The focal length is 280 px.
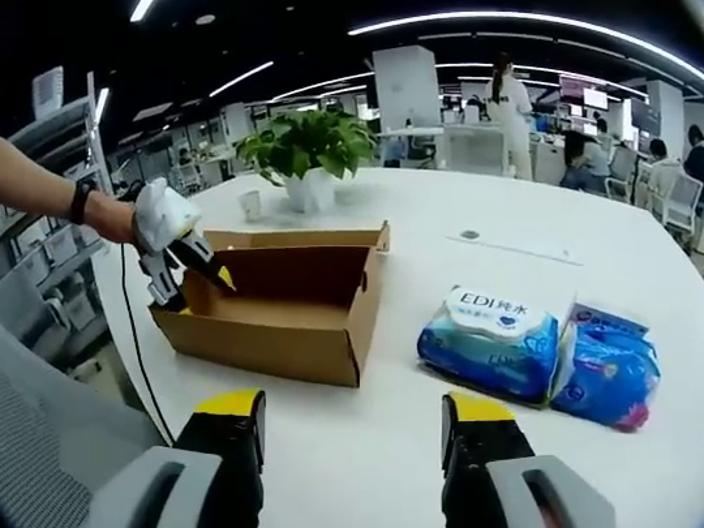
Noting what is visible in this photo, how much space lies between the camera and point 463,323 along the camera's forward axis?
244 mm

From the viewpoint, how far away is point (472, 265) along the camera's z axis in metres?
0.441

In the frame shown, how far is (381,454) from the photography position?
0.201 meters

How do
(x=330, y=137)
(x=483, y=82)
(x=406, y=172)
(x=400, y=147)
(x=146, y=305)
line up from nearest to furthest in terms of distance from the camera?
(x=146, y=305)
(x=330, y=137)
(x=406, y=172)
(x=400, y=147)
(x=483, y=82)

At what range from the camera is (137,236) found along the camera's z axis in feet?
0.834

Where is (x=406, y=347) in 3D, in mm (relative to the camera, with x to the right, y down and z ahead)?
(64, 99, 312)

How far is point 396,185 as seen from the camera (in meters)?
0.923

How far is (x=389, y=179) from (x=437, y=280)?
696 millimetres

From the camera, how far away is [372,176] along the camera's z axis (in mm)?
1103

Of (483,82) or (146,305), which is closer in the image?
(146,305)

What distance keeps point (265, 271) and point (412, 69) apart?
18.236ft

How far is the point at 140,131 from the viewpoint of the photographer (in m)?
3.998

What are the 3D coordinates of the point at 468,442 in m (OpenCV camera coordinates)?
(0.036, 0.055, 0.067)

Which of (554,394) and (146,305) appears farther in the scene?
(146,305)

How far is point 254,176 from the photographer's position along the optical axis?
1597 millimetres

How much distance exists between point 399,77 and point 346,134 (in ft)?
16.592

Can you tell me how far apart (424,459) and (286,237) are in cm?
46.6

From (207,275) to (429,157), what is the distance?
4.322 meters

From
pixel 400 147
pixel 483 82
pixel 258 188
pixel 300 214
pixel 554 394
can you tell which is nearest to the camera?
pixel 554 394

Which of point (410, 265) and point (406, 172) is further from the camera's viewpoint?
point (406, 172)

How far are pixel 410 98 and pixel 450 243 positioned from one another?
520.0cm

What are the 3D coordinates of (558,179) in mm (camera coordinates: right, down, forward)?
(2187, -909, 2222)

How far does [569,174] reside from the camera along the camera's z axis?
2093mm
